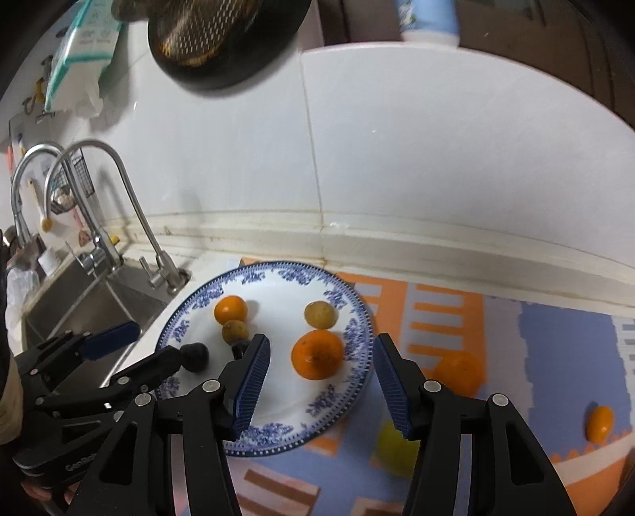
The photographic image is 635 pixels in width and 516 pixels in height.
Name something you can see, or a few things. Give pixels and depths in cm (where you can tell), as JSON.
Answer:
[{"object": "blue-and-white plate", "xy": [274, 432], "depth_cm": 14.4}, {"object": "white tiled wall", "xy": [397, 158], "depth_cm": 20.9}, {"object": "orange-and-blue patterned mat", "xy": [516, 349], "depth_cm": 16.8}, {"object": "yellow-green fruit", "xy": [392, 453]}, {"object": "dark strainer", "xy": [222, 35]}, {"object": "small orange", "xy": [600, 424]}]

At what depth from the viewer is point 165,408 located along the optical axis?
0.210 feet

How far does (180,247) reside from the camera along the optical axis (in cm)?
38.7

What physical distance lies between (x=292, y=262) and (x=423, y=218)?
0.156m

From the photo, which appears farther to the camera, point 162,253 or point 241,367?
point 162,253

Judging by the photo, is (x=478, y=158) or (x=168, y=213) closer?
(x=478, y=158)

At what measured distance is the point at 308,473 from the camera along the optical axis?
126 mm

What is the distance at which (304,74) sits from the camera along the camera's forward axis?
176 mm

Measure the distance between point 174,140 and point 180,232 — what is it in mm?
164

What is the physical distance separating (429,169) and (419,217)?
2.18 inches

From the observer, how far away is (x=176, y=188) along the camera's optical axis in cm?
32.9

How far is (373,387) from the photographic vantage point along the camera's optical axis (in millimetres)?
174

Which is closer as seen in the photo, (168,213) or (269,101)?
(269,101)

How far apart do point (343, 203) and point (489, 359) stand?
0.715ft

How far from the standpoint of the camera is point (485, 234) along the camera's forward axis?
8.65 inches

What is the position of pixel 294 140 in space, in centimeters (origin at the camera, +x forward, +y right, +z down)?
(22.9, -2.8, -13.9)

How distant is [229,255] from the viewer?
34.4 cm

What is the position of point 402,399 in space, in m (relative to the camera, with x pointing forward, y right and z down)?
(0.074, 0.028, 0.044)
